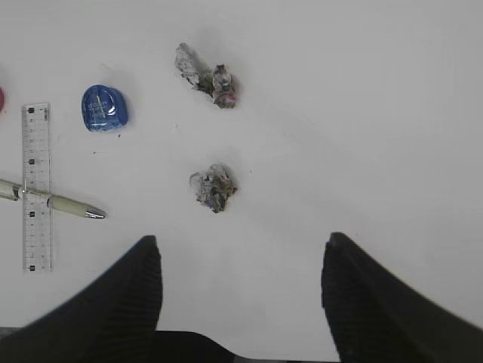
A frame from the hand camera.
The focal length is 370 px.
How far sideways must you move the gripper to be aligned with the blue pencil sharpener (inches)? left: 4.6 inches
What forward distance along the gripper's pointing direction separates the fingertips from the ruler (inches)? ~10.1 inches
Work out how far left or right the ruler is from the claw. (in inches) left: 7.6 inches
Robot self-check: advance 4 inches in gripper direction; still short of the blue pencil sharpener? yes
